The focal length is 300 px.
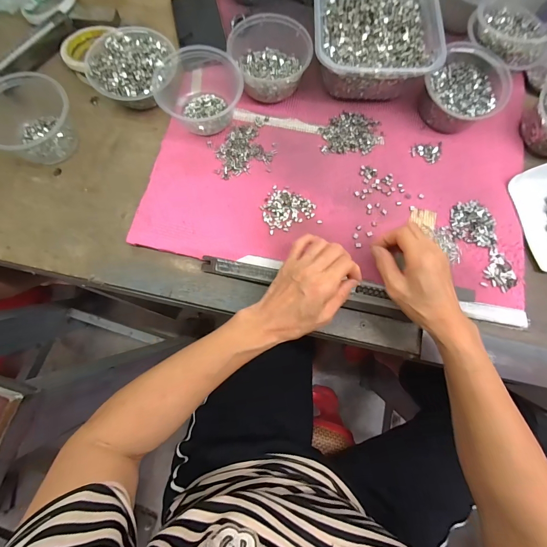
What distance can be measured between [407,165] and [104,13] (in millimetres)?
528

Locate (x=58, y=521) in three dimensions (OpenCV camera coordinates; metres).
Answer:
(-0.149, 0.172, 0.212)

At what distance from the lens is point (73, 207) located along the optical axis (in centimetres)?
41.7

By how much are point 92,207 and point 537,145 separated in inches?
25.16

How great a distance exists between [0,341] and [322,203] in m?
0.818

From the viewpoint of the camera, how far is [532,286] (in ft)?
1.331

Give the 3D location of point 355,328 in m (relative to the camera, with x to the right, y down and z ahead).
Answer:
(0.106, 0.071, 0.394)

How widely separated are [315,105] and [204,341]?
0.379m

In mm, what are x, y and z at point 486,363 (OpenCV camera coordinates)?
(217, 92, 311)

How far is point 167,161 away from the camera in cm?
42.9

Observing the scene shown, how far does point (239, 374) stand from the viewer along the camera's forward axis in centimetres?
54.7

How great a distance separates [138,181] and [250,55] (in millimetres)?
249

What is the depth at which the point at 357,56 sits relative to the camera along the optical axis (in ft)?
1.414

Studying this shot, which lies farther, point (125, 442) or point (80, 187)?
point (80, 187)

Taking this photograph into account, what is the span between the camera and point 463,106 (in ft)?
1.391

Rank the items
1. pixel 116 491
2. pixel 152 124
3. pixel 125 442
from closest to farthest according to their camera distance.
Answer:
pixel 116 491 < pixel 125 442 < pixel 152 124

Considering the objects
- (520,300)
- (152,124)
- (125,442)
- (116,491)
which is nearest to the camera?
(116,491)

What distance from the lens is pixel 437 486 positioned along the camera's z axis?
500mm

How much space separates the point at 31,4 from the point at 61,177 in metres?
0.326

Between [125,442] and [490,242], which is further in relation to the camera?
[490,242]

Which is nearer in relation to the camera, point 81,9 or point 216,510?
point 216,510

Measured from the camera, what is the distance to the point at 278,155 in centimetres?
44.0

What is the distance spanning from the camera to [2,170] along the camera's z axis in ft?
1.371
